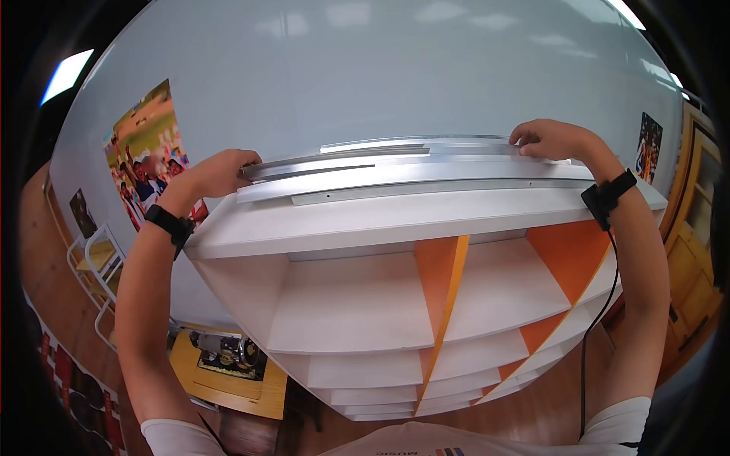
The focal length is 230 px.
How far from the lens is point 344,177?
31.5cm

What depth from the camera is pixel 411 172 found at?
0.31 m

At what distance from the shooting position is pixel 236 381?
0.76 metres

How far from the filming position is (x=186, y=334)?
3.028ft

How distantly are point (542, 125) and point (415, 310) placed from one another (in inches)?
19.61

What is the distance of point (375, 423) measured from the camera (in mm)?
1166

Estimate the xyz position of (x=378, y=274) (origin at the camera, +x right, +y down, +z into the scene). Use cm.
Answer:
(1.4, 11.3, 64.6)

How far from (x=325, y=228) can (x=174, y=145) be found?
1.893ft

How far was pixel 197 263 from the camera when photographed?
295mm

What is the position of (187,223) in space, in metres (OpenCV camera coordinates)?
(-0.252, -0.013, 0.242)

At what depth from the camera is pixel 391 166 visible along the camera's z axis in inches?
12.51

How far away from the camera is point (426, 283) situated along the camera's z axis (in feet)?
1.87

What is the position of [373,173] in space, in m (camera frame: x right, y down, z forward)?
(-0.001, -0.082, 0.315)

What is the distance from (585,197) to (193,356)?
5.135ft

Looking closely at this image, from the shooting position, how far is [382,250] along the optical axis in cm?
68.3
